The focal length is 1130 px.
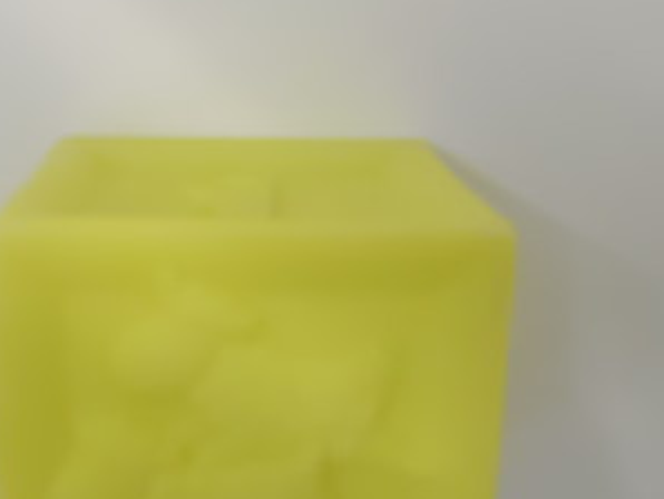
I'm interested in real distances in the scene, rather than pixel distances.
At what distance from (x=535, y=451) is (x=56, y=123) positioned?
0.088 meters

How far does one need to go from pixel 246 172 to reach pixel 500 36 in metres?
0.045

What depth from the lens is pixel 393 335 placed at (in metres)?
0.115

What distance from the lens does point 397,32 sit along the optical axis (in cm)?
16.0

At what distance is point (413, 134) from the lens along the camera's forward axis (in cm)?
16.3

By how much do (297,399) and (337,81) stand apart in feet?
0.194

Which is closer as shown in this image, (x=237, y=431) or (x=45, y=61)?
(x=237, y=431)

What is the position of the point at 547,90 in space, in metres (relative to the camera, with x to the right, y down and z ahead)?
(0.030, -0.022, 0.164)

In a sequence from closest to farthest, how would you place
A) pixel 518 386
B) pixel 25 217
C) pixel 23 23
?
pixel 25 217 → pixel 23 23 → pixel 518 386

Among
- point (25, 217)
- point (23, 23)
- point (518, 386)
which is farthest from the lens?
point (518, 386)

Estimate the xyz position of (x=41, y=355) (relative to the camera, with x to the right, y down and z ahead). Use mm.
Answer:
(-30, 11, 114)

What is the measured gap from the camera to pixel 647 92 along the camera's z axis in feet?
0.542

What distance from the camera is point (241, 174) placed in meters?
0.137

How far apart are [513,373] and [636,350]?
18 millimetres

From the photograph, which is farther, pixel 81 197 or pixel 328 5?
pixel 328 5

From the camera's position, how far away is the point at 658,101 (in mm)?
166

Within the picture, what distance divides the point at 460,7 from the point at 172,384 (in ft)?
0.240

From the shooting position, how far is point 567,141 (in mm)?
166

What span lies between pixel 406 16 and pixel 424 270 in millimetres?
57

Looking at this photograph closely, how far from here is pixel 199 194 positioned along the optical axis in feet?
0.411

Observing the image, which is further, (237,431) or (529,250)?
(529,250)

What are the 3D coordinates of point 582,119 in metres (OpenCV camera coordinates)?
(0.035, -0.019, 0.165)

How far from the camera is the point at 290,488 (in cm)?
11.9
